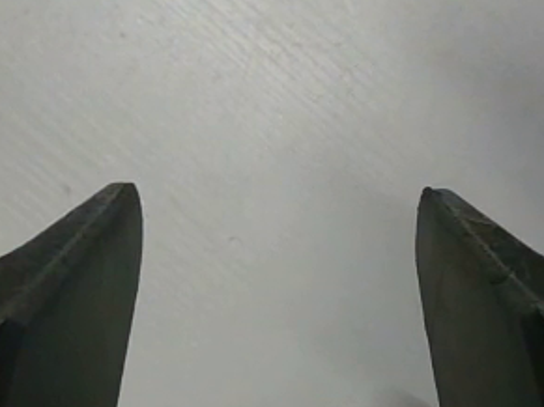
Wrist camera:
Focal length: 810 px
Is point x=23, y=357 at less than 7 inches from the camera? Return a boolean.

true

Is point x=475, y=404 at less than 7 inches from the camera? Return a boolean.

true

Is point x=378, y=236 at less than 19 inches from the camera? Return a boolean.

true

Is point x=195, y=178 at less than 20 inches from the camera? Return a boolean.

true

